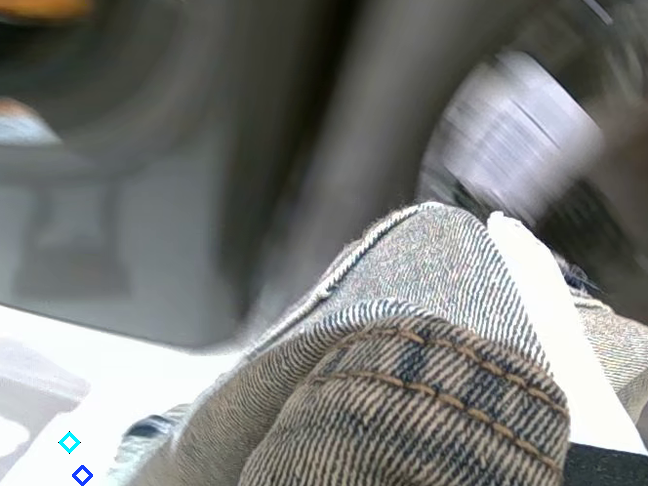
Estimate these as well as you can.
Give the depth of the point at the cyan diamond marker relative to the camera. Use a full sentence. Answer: In this image, the depth of the point at the cyan diamond marker is roughly 79.4 cm.
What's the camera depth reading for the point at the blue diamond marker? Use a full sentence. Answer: From the viewpoint of this photo, the point at the blue diamond marker is 77.9 cm away.
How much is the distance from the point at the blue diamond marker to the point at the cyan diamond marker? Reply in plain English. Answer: Straight-line distance, the point at the blue diamond marker to the point at the cyan diamond marker: 4.3 cm.
